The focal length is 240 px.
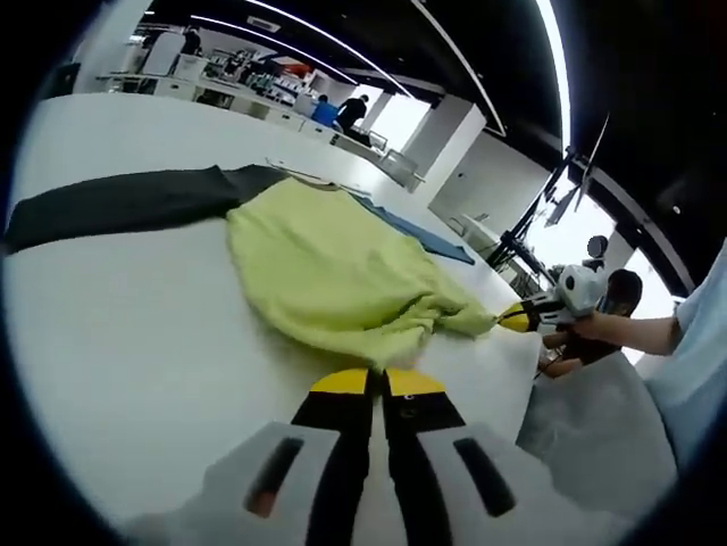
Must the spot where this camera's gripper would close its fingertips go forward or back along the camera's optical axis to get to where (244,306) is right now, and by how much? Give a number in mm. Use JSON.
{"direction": "forward", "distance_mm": 29}

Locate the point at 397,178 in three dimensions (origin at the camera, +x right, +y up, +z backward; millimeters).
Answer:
(280, 1122, -2900)

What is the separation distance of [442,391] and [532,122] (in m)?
4.615

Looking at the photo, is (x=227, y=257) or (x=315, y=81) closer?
(x=227, y=257)

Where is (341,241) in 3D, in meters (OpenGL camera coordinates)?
(-0.042, 0.031, -0.296)

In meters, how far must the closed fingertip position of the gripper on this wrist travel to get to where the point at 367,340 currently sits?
0.047

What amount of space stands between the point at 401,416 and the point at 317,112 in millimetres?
2847

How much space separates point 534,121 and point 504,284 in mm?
3939

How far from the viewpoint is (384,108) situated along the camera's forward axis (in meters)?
5.537

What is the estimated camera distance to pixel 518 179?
4111 millimetres

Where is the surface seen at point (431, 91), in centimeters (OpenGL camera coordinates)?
(130.8, 406.9, -439.3)

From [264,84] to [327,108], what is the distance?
11.198 ft

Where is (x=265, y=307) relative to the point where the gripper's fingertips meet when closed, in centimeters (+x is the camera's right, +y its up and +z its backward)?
(-7.8, 2.0, -3.6)

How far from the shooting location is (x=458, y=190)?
191.40 inches

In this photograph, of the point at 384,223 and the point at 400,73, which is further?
the point at 400,73

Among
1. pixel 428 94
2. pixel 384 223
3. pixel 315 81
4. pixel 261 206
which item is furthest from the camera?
pixel 428 94

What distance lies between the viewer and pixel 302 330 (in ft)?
0.528

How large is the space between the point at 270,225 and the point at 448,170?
15.469ft

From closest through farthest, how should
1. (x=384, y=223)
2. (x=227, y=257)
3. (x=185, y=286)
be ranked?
(x=185, y=286), (x=227, y=257), (x=384, y=223)

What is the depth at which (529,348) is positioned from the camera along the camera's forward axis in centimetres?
40.8

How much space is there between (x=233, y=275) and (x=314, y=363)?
94mm

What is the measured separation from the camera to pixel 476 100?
3.460 metres

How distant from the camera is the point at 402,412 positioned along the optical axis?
0.070 meters

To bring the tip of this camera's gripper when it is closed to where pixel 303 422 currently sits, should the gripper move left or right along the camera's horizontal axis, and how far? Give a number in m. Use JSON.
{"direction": "left", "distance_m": 0.021}

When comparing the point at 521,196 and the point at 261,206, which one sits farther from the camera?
the point at 521,196

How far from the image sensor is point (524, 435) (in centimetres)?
19.9

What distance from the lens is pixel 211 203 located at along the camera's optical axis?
0.202 metres
